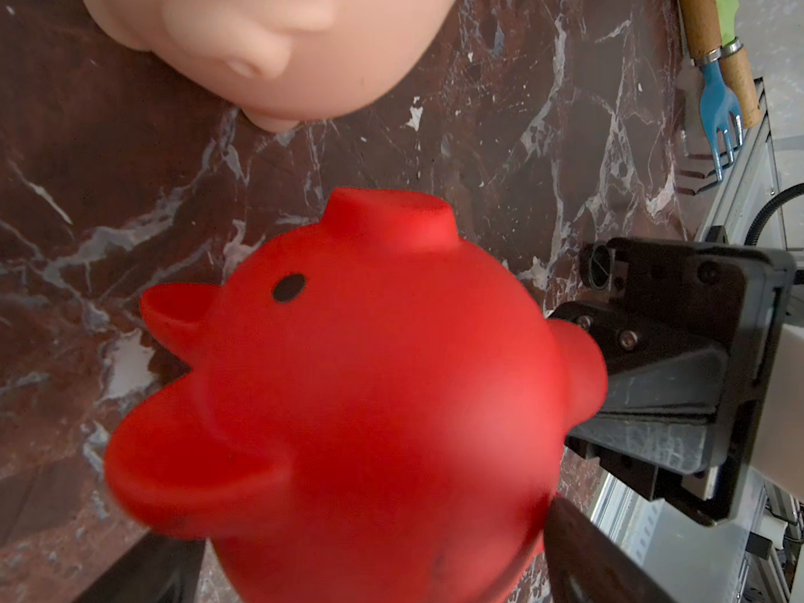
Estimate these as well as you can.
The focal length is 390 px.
In this shot, the vertical image direction of the red piggy bank at pixel (349, 445) with respect to the peach-tan plastic piggy bank at pixel (296, 35) is down.
Side of the gripper the peach-tan plastic piggy bank at pixel (296, 35) is on (as seen in the image): left
